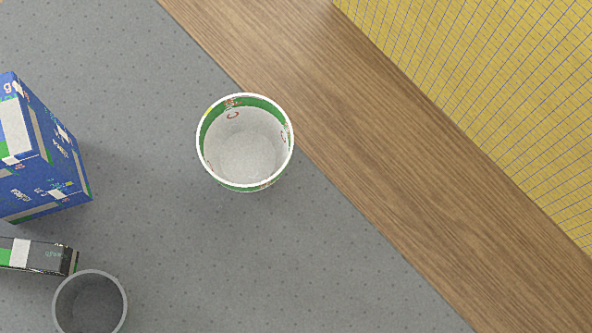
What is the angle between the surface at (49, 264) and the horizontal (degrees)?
0 degrees
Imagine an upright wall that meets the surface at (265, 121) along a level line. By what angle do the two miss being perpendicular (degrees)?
76 degrees
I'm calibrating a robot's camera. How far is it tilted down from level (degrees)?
77 degrees
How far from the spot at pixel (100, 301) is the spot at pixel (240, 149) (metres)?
0.14 m
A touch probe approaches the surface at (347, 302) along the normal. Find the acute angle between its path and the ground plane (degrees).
90 degrees
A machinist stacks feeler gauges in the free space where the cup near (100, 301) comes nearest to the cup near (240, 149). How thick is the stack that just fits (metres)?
0.09 m
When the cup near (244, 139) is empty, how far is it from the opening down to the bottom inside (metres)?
0.05 m
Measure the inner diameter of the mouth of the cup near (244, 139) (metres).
0.06 m
